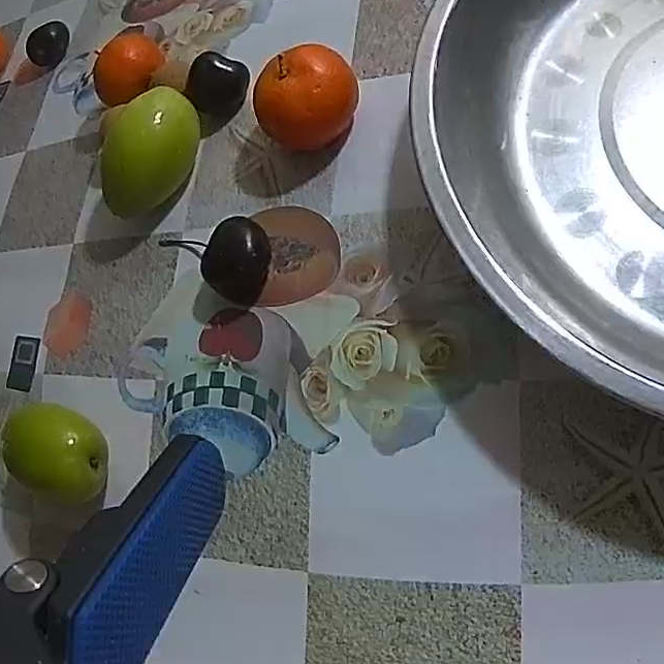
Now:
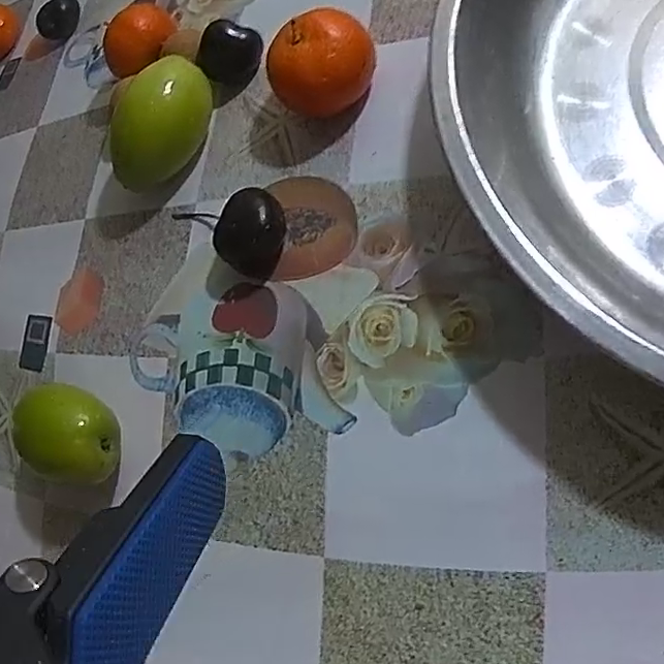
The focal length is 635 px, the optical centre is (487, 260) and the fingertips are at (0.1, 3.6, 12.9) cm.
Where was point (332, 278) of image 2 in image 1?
[315, 304]
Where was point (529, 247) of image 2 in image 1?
[503, 275]
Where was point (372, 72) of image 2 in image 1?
[354, 107]
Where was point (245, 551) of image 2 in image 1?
[231, 568]
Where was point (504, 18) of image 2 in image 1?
[480, 57]
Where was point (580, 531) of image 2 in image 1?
[554, 545]
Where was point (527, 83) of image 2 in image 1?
[502, 120]
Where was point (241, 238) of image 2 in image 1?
[227, 264]
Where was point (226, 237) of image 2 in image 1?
[213, 264]
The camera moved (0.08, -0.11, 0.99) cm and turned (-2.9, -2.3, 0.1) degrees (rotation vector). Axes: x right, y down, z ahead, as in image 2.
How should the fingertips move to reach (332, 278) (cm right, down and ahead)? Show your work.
Same point in image 1: (315, 304)
Lens distortion: small
Corrected for the turn = (315, 304) rotated by (2.9, 2.3, -0.1) degrees = (342, 272)
Shift in x = 342 − 332 = 10 px
Pixels from centre = 342 − 487 = -145 px
Depth = (focal length × move right − pixels from centre × move ahead) ÷ shift = (635 × 0.08 − (-145) × 0.99) ÷ 10 = (50.8 − (-143.55)) ÷ 10 = 194.35 ÷ 10 = 19.4 cm
Right of the camera = (x − centre x) × depth ÷ focal length = (332 − 487) × 19.4 ÷ 635 = -4.7 cm
Down from the camera = (y − centre y) × depth ÷ focal length = (278 − 260) × 19.4 ÷ 635 = 0.5 cm
From the fingertips = (right, down, depth) − fingertips = (-4.7, 0.5, 19.4) − (0.1, 3.6, 12.9) = (-4.8, -3.1, 6.5) cm
Is that point where the fingertips would close? no
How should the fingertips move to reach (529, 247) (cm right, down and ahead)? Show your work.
Same point in image 1: (503, 275)
Lens distortion: small
Corrected for the turn = (503, 275) rotated by (2.9, 2.3, -0.1) degrees = (529, 243)
Shift in y = 243 − 247 = -4 px, too small to triangulate
Depth ≈ 15.7 cm
Right of the camera = (x − centre x) × depth ÷ focal length = (529 − 487) × 15.7 ÷ 635 = 1.0 cm
Down from the camera = (y − centre y) × depth ÷ focal length = (247 − 260) × 15.7 ÷ 635 = -0.3 cm
From the fingertips = (right, down, depth) − fingertips = (1.0, -0.3, 15.7) − (0.1, 3.6, 12.9) = (0.9, -3.9, 2.8) cm
Is that point where the fingertips would close? no
